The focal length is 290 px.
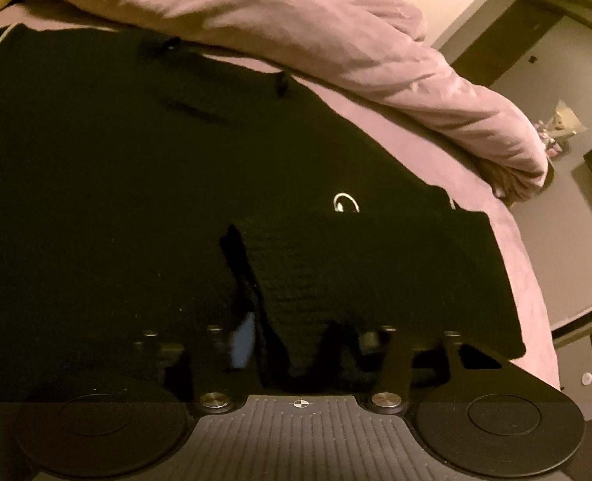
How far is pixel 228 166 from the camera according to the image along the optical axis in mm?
214

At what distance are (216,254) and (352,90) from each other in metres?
0.350

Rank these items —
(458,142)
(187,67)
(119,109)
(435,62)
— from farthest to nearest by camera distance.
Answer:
(458,142) → (435,62) → (187,67) → (119,109)

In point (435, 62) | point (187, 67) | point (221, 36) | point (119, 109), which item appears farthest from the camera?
point (435, 62)

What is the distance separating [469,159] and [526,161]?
14.2cm

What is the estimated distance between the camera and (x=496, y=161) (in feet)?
1.675

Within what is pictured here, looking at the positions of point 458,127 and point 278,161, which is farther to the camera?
point 458,127

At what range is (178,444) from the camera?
0.146 feet

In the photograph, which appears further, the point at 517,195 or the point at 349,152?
the point at 517,195

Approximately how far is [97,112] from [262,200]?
0.156 m

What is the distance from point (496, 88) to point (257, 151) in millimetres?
3088

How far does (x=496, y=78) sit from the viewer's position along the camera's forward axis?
6.818 feet

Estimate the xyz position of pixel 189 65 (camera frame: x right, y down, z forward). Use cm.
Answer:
(-11.6, -19.0, 25.8)

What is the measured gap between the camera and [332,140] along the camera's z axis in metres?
0.289

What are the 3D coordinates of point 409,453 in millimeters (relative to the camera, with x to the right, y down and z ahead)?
(22, 42, 43)

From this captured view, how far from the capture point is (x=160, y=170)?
0.600 ft

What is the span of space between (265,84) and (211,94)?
0.076m

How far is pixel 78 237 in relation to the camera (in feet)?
0.441

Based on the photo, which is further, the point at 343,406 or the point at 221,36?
the point at 221,36

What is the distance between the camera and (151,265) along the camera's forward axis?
0.151 meters

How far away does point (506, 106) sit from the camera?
17.11 inches

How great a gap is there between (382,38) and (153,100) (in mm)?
344

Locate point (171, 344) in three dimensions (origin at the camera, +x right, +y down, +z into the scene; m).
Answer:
(-0.041, 0.034, 0.084)
